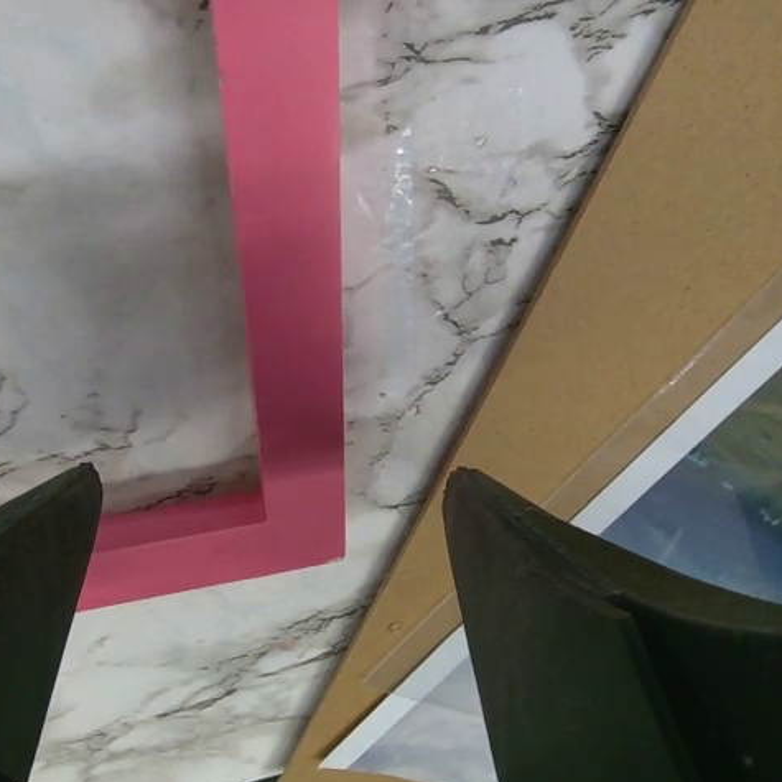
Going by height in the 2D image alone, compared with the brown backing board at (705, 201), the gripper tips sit lower.
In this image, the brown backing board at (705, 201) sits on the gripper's right.
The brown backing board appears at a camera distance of 0.156 m.
